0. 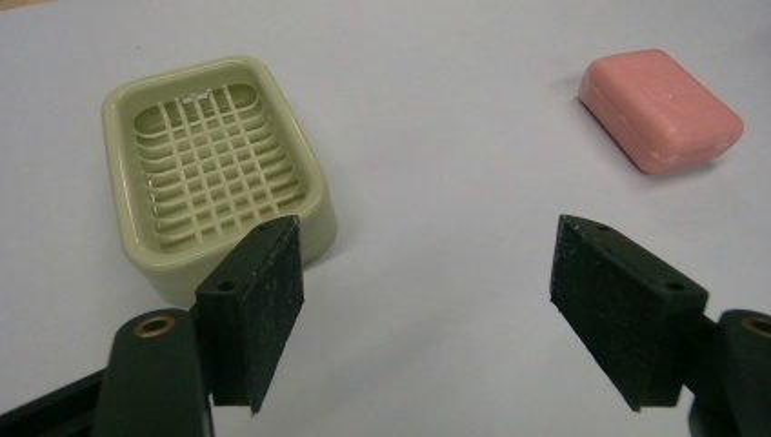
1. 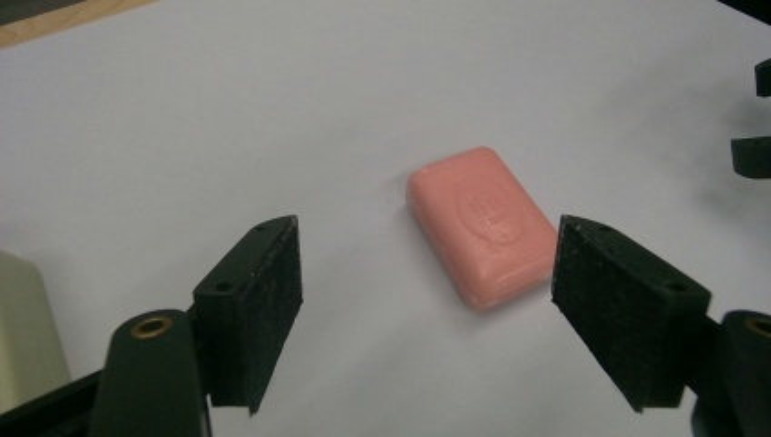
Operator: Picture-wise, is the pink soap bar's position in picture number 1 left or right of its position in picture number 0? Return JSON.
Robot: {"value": "left"}
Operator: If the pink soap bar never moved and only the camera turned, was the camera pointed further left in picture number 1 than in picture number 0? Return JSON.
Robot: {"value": "no"}
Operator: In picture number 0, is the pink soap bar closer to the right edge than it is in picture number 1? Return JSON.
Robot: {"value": "yes"}
